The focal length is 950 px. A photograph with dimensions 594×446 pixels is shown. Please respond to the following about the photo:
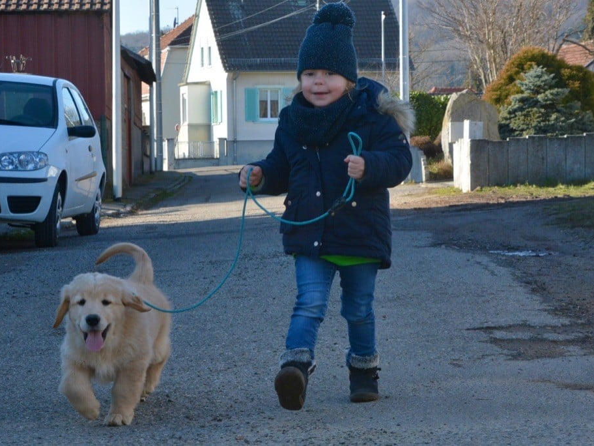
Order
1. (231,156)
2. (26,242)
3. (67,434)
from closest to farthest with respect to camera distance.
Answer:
(67,434) → (26,242) → (231,156)

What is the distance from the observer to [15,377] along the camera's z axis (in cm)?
525

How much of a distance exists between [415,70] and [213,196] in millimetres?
32154

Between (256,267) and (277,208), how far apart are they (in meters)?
7.27

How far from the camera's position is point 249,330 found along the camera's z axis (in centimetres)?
636

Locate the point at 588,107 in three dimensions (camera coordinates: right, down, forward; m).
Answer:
(7.22, -2.86, 23.60)

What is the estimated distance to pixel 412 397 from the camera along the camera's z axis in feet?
15.7

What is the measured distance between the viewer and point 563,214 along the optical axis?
12.7m

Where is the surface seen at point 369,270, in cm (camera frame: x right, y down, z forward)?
(35, 23, 463)

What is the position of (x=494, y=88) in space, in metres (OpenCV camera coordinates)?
(5.10, -3.48, 24.66)

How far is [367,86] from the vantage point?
4777 mm

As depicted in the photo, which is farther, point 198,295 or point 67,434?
point 198,295

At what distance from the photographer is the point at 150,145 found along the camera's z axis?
33.8 m

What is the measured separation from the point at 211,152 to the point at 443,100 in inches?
941

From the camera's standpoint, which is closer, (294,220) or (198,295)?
(294,220)

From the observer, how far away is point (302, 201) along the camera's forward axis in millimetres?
4645

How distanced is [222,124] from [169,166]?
4416 mm

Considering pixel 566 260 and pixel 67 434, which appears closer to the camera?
pixel 67 434

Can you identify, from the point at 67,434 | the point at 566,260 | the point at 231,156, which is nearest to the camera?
the point at 67,434

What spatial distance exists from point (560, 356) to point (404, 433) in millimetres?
1877

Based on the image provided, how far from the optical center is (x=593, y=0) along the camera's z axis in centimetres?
4591

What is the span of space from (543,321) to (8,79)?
7534 millimetres

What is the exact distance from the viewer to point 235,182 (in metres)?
27.9
